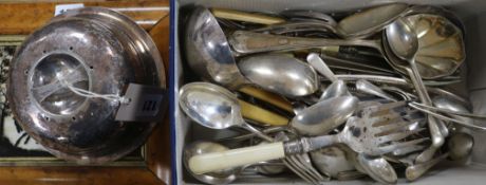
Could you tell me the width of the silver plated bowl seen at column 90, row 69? 6.2 inches
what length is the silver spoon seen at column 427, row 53 9.7 inches
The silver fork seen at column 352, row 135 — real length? 8.9 inches
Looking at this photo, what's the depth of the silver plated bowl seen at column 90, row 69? 24.7 inches
